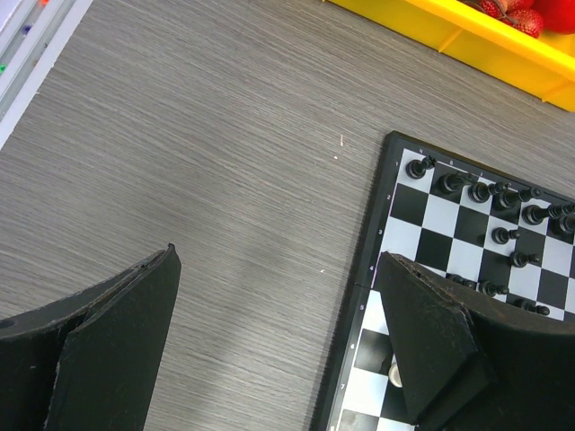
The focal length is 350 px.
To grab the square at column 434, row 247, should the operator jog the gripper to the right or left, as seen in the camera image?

Right.

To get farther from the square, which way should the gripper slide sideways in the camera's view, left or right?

Left.

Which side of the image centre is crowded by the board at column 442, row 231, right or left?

Right.

